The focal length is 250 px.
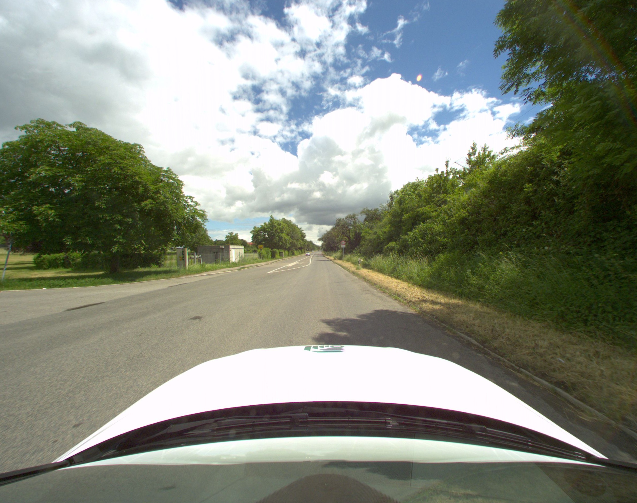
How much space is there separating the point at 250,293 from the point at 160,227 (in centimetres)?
1467

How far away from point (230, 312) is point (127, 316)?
267 centimetres

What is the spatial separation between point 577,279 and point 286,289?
8.49 metres

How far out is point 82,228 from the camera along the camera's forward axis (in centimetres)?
1453

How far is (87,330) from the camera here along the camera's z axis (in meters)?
5.34

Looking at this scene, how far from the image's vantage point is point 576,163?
4882mm

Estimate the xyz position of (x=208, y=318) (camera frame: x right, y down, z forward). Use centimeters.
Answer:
(-259, 156, 583)

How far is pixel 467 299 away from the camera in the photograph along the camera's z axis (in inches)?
296

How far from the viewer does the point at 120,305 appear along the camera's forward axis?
803 centimetres

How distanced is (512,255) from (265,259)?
1784 inches

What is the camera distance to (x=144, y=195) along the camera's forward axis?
16046 millimetres

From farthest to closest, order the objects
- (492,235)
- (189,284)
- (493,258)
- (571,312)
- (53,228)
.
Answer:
(53,228) → (189,284) → (492,235) → (493,258) → (571,312)

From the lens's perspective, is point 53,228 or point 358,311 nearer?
point 358,311

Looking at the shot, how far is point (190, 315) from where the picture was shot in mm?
6210

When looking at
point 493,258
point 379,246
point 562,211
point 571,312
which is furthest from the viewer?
point 379,246

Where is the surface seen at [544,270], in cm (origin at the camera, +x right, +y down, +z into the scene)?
(563, 47, 606)

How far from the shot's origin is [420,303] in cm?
653

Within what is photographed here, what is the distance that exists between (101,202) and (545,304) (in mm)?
19752

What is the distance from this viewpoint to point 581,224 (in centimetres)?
573

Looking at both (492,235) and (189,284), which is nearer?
(492,235)

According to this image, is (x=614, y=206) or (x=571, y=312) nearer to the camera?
(x=571, y=312)

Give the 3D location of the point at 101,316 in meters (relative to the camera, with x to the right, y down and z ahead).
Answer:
(-5.77, 1.73, 6.63)

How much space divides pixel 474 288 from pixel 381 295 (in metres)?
2.82
